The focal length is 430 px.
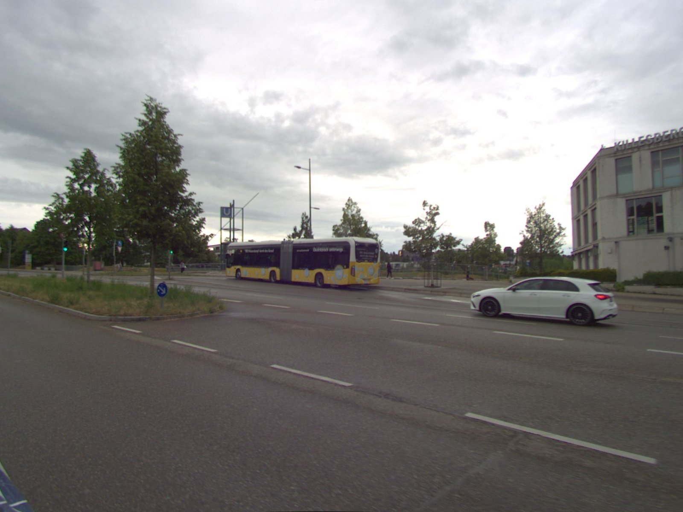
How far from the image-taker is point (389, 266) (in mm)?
41524

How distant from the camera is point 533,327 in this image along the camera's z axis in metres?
11.8

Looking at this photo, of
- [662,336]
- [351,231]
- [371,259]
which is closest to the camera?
[662,336]

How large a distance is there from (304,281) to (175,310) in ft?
60.0

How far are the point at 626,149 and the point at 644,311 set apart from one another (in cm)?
3577

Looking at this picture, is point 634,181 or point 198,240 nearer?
point 198,240

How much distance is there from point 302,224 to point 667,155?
3705cm

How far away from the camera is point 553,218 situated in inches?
1283

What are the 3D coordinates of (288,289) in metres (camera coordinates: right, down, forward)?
(-3.71, 2.25, 29.35)

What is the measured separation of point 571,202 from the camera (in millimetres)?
56717

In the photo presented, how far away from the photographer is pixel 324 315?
13450 millimetres

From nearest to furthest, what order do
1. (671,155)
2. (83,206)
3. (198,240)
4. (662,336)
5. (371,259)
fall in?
(662,336) < (198,240) < (83,206) < (371,259) < (671,155)

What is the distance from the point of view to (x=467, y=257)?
197ft

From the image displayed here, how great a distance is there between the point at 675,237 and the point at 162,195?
41.7 meters

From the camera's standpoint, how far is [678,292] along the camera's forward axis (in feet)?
85.1

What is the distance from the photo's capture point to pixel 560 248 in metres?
32.0

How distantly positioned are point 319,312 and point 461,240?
55.1 feet

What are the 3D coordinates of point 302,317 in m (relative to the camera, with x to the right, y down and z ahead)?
(-1.21, 1.81, 12.85)

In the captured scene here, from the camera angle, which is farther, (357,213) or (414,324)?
(357,213)

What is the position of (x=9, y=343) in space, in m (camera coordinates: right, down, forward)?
(-6.39, 1.64, 7.91)

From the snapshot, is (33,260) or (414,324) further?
(33,260)

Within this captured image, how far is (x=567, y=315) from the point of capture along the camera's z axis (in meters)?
13.4

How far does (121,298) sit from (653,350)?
16.6 m
